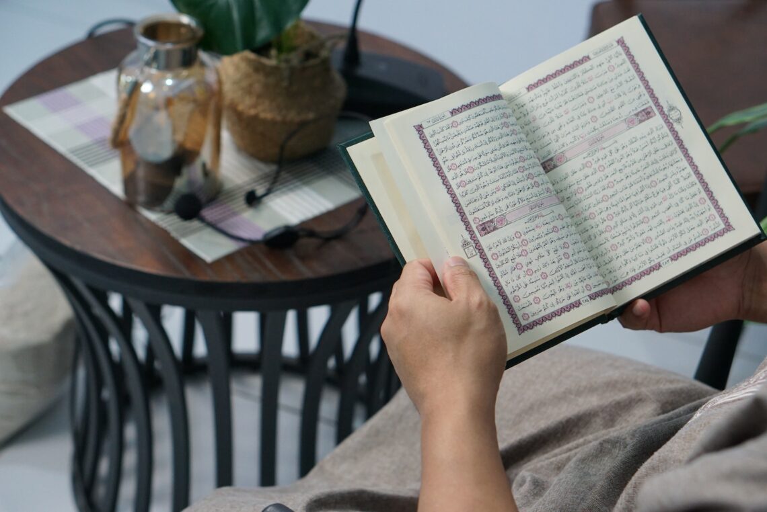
### Along its longest axis, how long is the glass jar at (x=168, y=115)? In meters, please. Roughly is fine. Number only.
0.2

### closest to cam between the metal jar lid at (x=169, y=39) and the black cable at (x=107, y=23)?
metal jar lid

### How far is the black cable at (x=107, y=23) from the black headset microphone at (x=251, y=199)? In meters, please. Roughly is fine. Number only.
0.4

### How long would the book page at (x=629, y=160) be if I held it up to a ruler? In meters, please. Roughly is fine. Number only.
0.2

